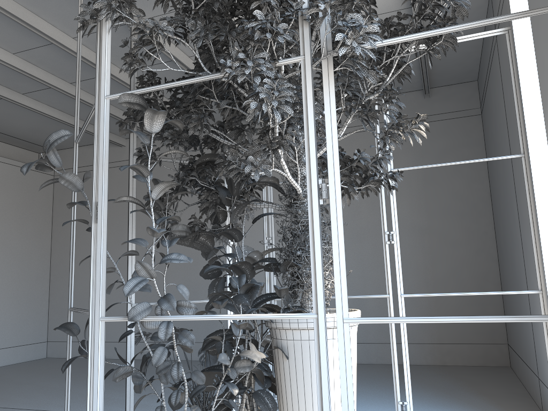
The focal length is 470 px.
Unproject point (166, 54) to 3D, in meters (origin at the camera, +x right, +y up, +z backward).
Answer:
(-1.35, 1.89, -5.96)

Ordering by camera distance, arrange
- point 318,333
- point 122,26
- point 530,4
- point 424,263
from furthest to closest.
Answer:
point 424,263, point 122,26, point 530,4, point 318,333

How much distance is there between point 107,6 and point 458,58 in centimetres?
560

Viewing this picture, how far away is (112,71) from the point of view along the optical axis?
6441 mm

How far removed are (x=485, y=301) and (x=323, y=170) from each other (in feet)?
15.1

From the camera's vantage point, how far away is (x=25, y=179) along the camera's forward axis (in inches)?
374

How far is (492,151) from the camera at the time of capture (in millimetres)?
6391

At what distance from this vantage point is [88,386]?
2253 mm

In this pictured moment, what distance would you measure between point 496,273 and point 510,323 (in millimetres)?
903

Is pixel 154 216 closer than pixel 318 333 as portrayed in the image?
No

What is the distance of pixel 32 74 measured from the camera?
6384 mm

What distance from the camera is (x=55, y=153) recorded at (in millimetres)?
2558

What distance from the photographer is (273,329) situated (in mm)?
2776

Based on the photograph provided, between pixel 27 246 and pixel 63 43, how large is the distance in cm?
522

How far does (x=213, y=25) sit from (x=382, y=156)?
1741mm

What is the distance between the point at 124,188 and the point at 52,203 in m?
1.84

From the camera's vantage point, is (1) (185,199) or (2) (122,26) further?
(1) (185,199)

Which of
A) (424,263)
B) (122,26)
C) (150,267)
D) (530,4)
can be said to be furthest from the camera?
(424,263)

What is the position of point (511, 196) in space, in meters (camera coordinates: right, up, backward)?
(2.54, 0.09, -5.08)

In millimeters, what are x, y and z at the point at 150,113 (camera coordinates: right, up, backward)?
(-542, 403, -2086)

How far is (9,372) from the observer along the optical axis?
26.0 ft

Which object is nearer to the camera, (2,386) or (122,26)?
(122,26)

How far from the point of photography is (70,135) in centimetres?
251
